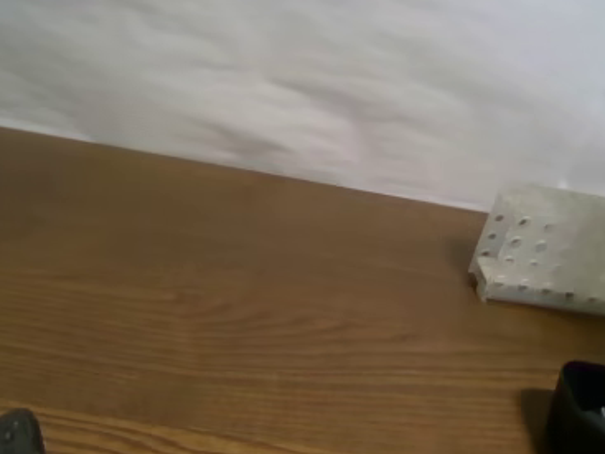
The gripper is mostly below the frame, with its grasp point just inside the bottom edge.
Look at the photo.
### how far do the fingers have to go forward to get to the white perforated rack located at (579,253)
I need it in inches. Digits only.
13.9

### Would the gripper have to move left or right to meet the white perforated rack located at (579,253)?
right

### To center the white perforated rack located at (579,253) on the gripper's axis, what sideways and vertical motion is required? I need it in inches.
8.7 to the right and 5.4 down

